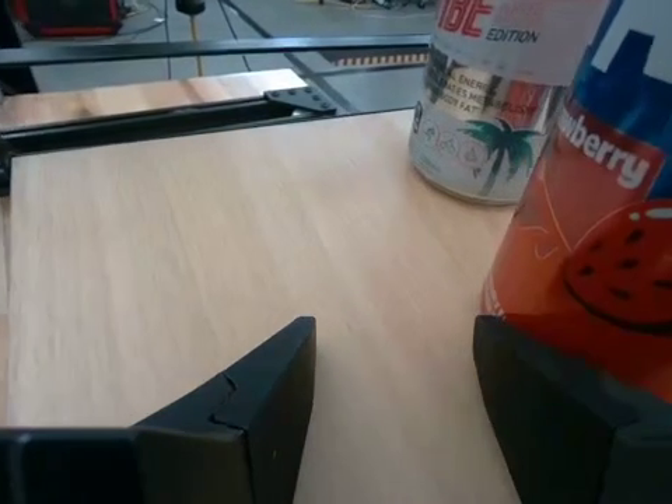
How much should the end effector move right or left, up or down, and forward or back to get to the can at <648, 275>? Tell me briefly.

Looks like 0.036 m right, 0.028 m up and 0.030 m back.

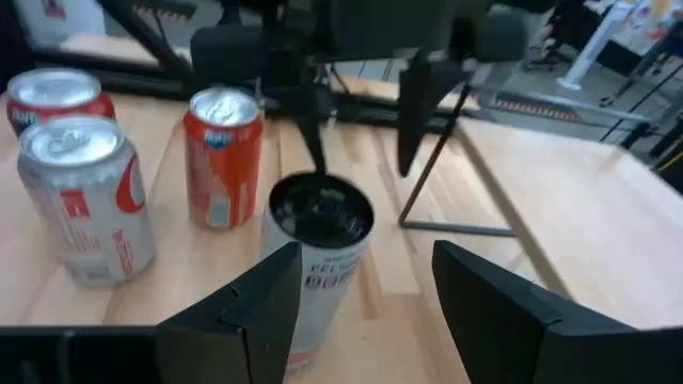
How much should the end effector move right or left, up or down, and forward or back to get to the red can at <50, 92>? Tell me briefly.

Looks like 0.217 m left, 0.038 m up and 0.159 m forward.

